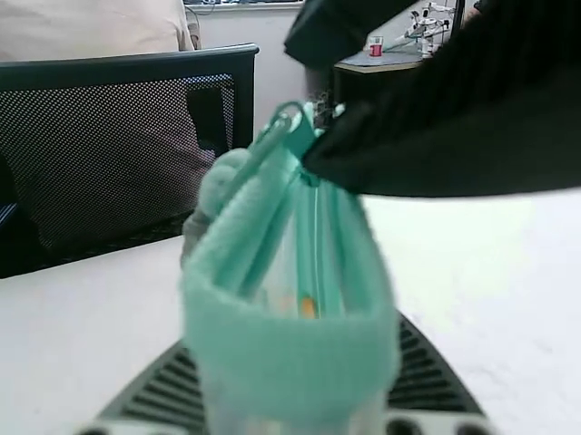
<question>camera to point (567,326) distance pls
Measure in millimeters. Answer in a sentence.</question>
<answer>In this image, the depth of point (567,326) is roughly 295 mm.</answer>
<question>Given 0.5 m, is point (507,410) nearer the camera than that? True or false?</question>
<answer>true</answer>
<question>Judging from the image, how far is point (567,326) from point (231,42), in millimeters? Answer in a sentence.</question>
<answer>The actual distance between point (567,326) and point (231,42) is close to 2173 mm.</answer>
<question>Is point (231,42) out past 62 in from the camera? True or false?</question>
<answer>true</answer>
